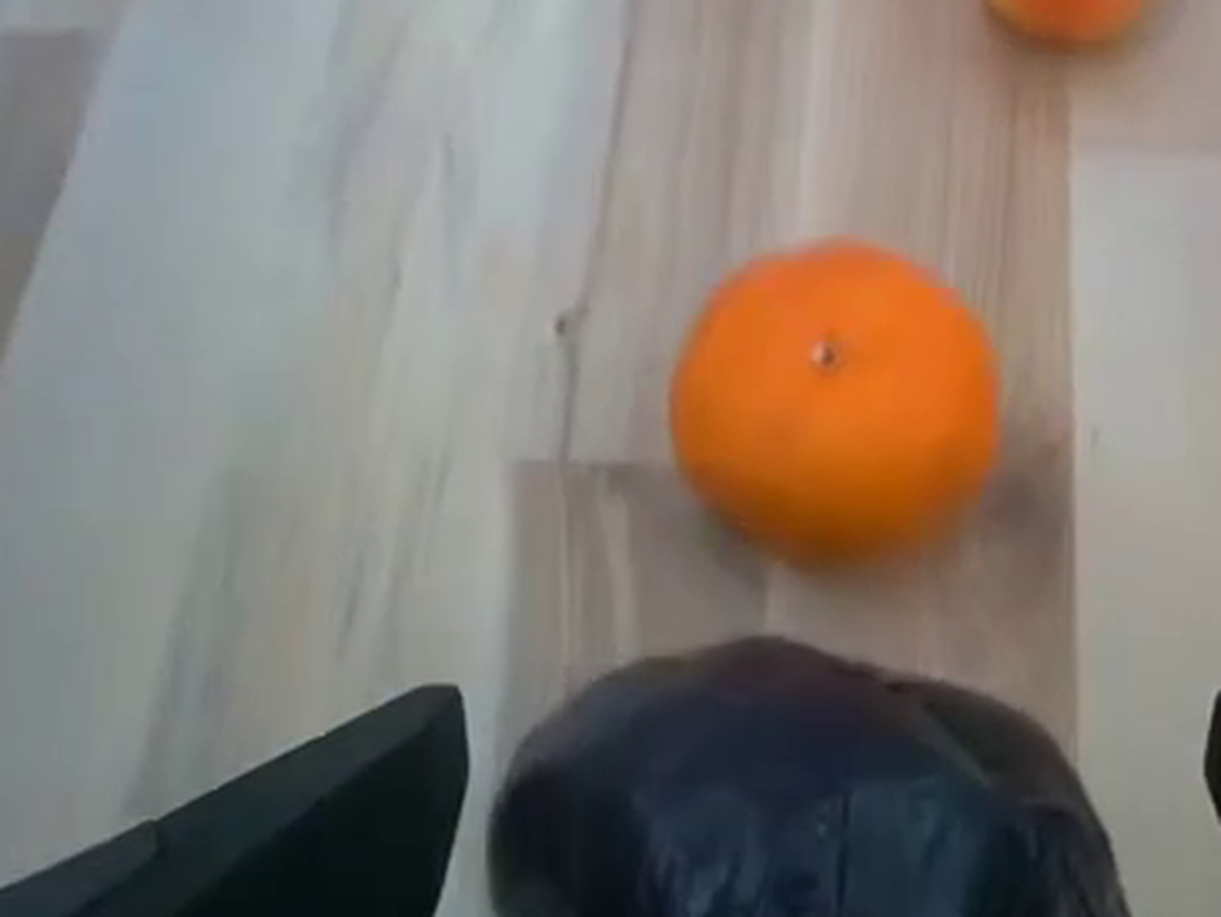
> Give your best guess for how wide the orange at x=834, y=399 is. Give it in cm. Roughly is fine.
4 cm
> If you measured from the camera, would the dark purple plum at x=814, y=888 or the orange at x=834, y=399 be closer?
The dark purple plum
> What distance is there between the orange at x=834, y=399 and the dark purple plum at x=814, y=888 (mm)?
64 mm
